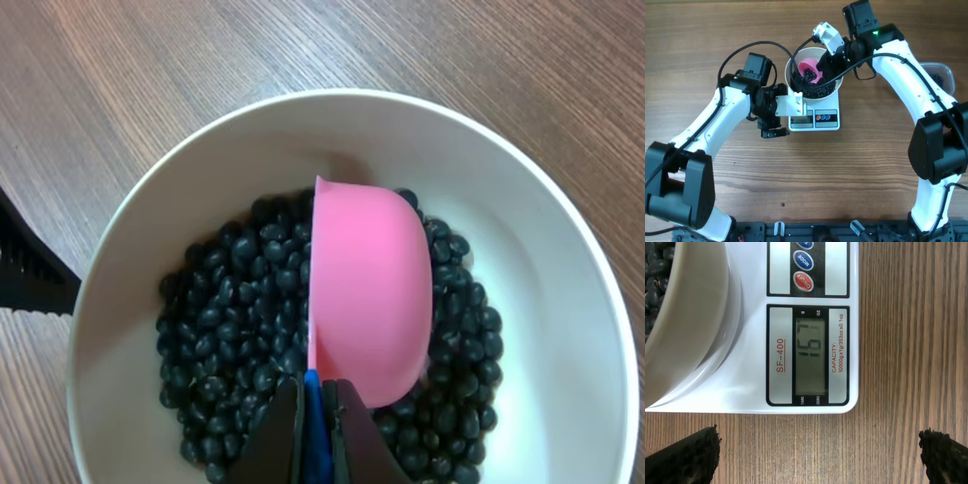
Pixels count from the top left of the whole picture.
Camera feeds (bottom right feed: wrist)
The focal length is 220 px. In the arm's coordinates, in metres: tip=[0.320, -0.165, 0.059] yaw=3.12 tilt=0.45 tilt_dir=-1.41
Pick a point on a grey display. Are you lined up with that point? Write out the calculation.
Grey display: at (810, 352)
Going straight down, the gripper lands at: (831, 412)
Error right in the image ≈ -0.015 m
Error up in the image ≈ 0.040 m
Image right, in the arm's axes = (cos(yaw), sin(yaw)) = (cos(3.12), sin(3.12)) = (-1.000, 0.022)
Image up, in the arm's axes = (-sin(yaw), cos(yaw)) = (-0.022, -1.000)
Move = error right × image right + error up × image up = -0.015 × (-1.000, 0.022) + 0.040 × (-0.022, -1.000) = (0.014, -0.040) m
New position = tip + move = (0.320, -0.165) + (0.014, -0.040) = (0.334, -0.205) m
Distance to move = √(0.014² + (-0.040)²) = 0.042 m
Lined up (within 0.02 m)? 0.042 ≥ 0.02, so no
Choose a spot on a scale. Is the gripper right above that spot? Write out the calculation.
Scale: at (751, 376)
Going straight down, the gripper lands at: (831, 412)
Error right in the image ≈ -0.054 m
Error up in the image ≈ 0.023 m
Image right, in the arm's axes = (cos(yaw), sin(yaw)) = (cos(3.12), sin(3.12)) = (-1.000, 0.022)
Image up, in the arm's axes = (-sin(yaw), cos(yaw)) = (-0.022, -1.000)
Move = error right × image right + error up × image up = -0.054 × (-1.000, 0.022) + 0.023 × (-0.022, -1.000) = (0.053, -0.024) m
New position = tip + move = (0.320, -0.165) + (0.053, -0.024) = (0.373, -0.189) m
Distance to move = √(0.053² + (-0.024)²) = 0.058 m
Lined up (within 0.02 m)? 0.058 ≥ 0.02, so no
